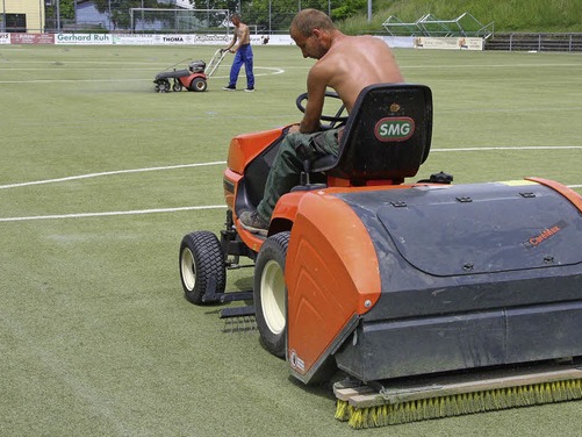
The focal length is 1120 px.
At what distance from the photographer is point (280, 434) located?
4759 mm

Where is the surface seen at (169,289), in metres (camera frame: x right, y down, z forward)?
(-0.80, 0.47, 7.33)

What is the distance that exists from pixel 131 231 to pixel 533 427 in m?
5.01

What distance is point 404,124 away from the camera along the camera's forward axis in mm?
5727

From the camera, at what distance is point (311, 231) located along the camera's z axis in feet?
16.8

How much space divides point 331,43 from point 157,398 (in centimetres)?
230

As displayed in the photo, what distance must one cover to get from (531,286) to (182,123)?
44.0 feet

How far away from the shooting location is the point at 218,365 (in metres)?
5.73

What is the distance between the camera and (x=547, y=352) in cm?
505

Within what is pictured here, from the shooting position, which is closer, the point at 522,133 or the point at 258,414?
the point at 258,414

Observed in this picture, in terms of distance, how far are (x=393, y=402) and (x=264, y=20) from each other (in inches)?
2592

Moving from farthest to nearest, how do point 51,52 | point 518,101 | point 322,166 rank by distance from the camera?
1. point 51,52
2. point 518,101
3. point 322,166

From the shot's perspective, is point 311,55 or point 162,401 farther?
point 311,55

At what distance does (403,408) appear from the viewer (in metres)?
4.87

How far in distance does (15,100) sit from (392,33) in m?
47.2

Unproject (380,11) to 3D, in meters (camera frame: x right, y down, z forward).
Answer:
(6.00, -13.92, 74.80)

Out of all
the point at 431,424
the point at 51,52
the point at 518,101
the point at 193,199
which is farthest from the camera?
the point at 51,52

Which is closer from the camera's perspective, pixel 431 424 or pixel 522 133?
pixel 431 424

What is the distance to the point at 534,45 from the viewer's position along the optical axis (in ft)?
179

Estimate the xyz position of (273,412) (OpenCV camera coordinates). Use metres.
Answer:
(-0.08, 0.87, 5.04)

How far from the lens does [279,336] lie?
575 centimetres

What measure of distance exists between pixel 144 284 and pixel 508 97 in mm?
16750

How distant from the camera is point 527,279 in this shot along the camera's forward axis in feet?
16.3
